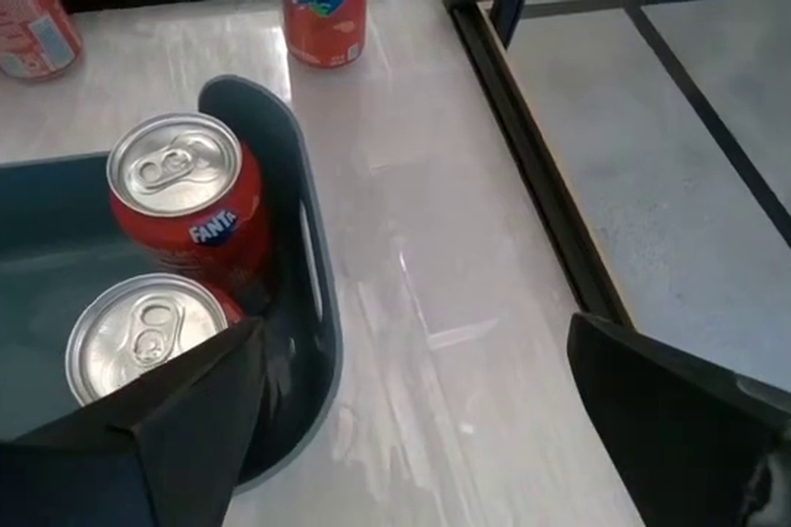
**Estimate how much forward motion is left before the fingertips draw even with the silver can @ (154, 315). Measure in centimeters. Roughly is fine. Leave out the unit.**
6

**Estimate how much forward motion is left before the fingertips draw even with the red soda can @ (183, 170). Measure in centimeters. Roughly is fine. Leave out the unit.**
10

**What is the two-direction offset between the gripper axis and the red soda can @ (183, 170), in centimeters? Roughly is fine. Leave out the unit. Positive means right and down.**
-9, -2

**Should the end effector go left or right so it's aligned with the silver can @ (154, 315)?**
left

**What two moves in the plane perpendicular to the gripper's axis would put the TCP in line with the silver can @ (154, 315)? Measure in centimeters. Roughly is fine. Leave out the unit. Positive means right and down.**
-9, 2

